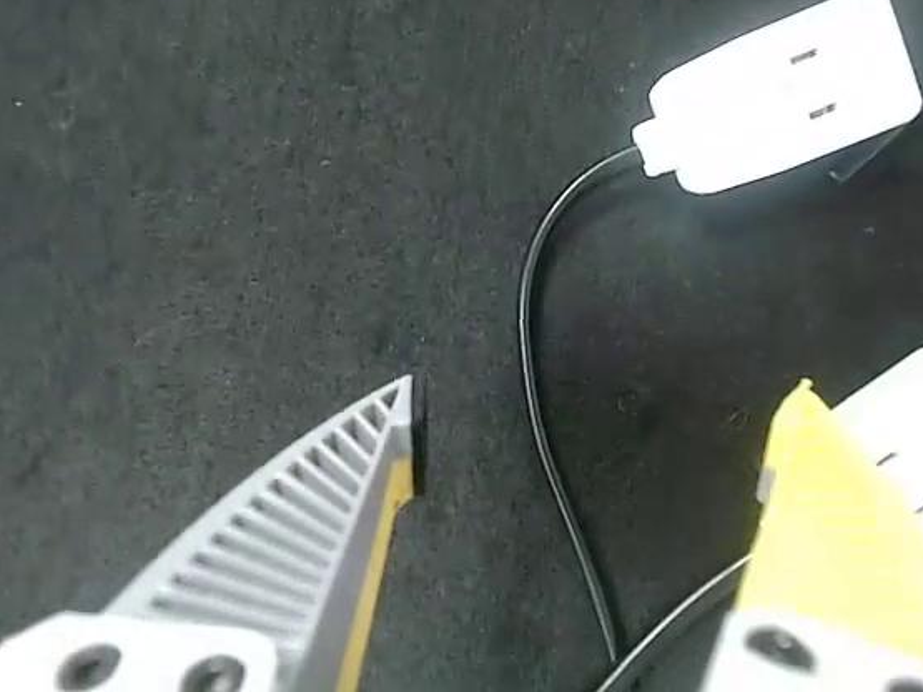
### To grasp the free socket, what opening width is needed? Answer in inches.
Around 1.2 inches, I'd say.

